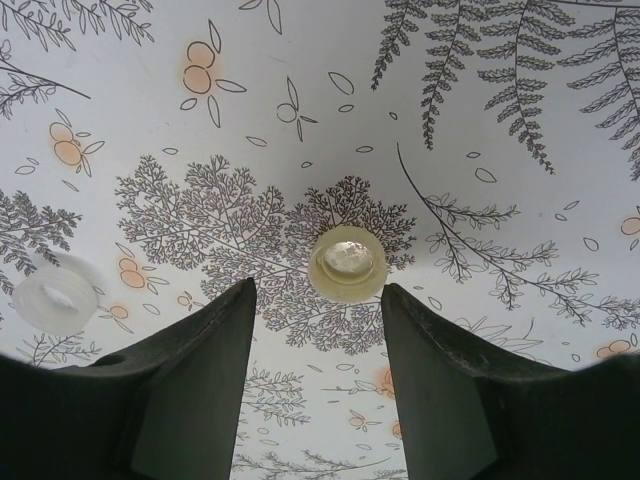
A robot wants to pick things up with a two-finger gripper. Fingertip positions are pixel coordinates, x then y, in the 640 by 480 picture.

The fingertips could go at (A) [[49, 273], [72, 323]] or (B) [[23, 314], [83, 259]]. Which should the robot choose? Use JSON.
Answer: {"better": "B", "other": "too_narrow"}

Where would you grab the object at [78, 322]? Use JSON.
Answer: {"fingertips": [[8, 257], [111, 332]]}

